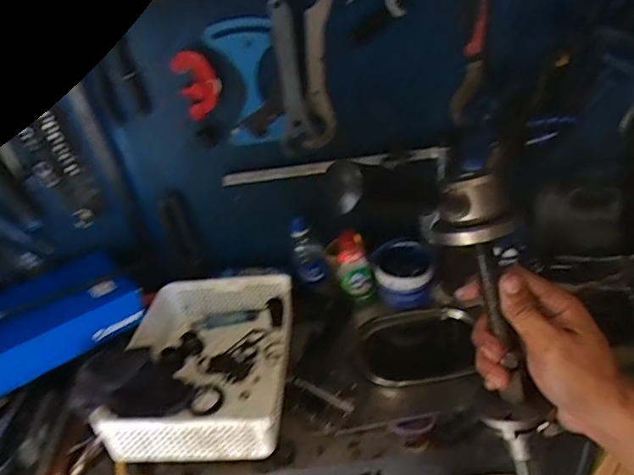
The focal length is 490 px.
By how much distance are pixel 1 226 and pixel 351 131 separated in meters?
0.668

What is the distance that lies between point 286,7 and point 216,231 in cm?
40.4

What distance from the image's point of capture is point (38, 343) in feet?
2.469

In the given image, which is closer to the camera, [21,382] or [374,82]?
[21,382]

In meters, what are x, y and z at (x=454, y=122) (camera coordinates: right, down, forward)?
(0.236, -0.197, 0.846)

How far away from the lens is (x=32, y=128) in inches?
30.50

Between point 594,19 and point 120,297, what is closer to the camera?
point 594,19

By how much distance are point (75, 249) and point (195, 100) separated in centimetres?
36.8

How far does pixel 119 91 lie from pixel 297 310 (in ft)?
1.605

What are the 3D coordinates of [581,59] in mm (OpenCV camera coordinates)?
(408, -273, 760)

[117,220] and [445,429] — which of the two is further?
[117,220]

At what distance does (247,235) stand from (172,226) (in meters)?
0.139

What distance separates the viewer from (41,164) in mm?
805

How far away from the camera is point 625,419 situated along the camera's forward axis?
34.0 cm

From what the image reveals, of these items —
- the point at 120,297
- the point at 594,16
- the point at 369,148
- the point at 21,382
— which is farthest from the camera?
the point at 369,148

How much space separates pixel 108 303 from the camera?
804 millimetres

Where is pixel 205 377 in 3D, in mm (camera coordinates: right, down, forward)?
(-180, 227, 798)

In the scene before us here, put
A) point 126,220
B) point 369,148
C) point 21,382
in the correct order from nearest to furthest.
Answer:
point 21,382 → point 126,220 → point 369,148

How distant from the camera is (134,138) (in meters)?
0.818

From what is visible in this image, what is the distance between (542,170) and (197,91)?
0.592m

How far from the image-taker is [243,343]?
0.873 m

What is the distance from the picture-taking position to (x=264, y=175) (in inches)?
33.60

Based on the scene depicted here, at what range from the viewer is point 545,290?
375 millimetres
